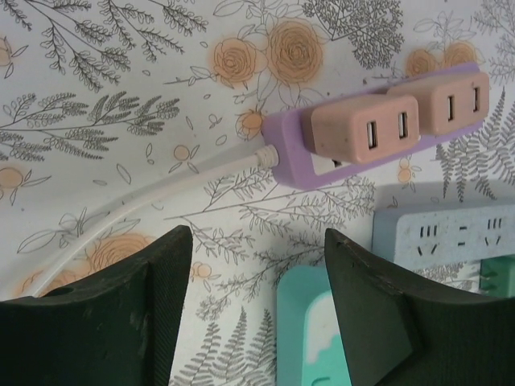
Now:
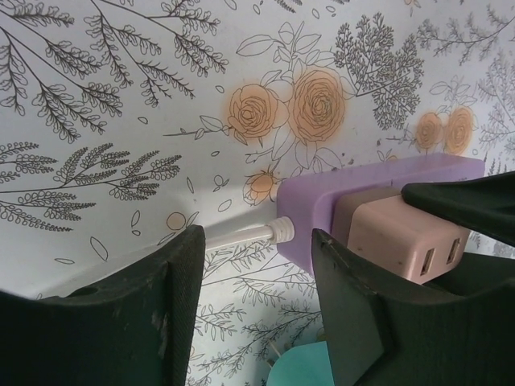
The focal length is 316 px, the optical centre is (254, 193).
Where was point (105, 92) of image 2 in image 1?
[117, 53]
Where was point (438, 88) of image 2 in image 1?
[423, 25]
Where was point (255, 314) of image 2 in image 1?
[264, 241]
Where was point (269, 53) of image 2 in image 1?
[241, 12]
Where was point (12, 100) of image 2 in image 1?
[56, 64]
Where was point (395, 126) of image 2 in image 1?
[380, 65]
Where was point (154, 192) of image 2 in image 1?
[161, 129]
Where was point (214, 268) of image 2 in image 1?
[219, 195]
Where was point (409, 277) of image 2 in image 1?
[360, 156]
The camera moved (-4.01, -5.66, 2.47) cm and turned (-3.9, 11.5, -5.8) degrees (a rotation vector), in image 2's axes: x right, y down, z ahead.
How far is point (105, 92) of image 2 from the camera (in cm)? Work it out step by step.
Same point in image 1: (117, 53)
Lens distortion: small
Without the rotation = (117, 53) rotated by (3.9, -11.5, 5.8) degrees = (45, -11)
Parallax in y = -11 − 92 = -103 px
Pixels from centre = -11 − 193 = -204 px
Depth = (focal length × move down − pixels from centre × move ahead) / parallax = (316 × (-5.66) − (-204) × 2.47) / (-103) = (-1788.56 − (-503.88)) / (-103) = -1284.68 / (-103) = 12.5 cm
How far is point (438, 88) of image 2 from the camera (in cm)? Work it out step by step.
Same point in image 1: (423, 25)
Lens distortion: small
Without the rotation = (423, 25) rotated by (3.9, -11.5, 5.8) degrees = (369, 27)
Parallax in x = 369 − 438 = -69 px
Pixels from centre = 369 − 254 = 115 px
Depth = (focal length × move right − pixels from centre × move ahead) / parallax = (316 × (-4.01) − 115 × 2.47) / (-69) = (-1267.16 − 284.05) / (-69) = -1551.21 / (-69) = 22.5 cm
